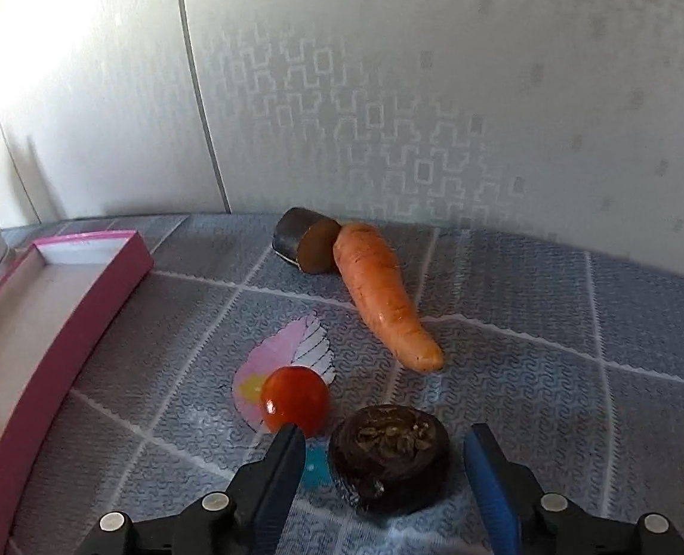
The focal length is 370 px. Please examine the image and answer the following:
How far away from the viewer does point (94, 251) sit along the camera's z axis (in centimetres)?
25.6

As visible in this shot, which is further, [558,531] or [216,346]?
[216,346]

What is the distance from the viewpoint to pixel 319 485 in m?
0.123

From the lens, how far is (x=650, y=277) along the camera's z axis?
0.602 feet

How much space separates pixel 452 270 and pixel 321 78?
14.5 centimetres

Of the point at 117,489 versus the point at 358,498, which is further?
the point at 117,489

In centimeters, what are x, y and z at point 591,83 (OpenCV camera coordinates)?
(13.4, -11.8, 15.0)

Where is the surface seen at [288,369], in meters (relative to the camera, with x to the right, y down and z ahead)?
(-0.022, 0.036, 0.140)

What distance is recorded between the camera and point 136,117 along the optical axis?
0.262 meters

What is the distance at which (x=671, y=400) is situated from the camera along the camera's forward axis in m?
0.120

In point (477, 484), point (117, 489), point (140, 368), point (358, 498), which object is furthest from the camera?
point (140, 368)

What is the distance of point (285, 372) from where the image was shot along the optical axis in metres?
0.139

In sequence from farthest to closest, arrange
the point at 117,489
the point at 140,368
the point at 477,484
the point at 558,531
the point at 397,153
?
the point at 397,153 > the point at 140,368 > the point at 117,489 > the point at 477,484 > the point at 558,531

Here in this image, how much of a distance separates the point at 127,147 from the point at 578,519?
389 mm

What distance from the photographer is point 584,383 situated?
0.138 meters

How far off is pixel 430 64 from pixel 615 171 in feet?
0.429

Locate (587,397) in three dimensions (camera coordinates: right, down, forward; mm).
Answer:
(111, 52, 132)

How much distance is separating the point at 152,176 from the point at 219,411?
9.84 inches

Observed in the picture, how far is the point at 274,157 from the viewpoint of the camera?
10.11 inches

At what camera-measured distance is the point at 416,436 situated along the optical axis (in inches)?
4.43

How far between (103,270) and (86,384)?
0.071 m

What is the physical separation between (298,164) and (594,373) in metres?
0.228

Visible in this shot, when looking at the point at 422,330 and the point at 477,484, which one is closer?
the point at 477,484
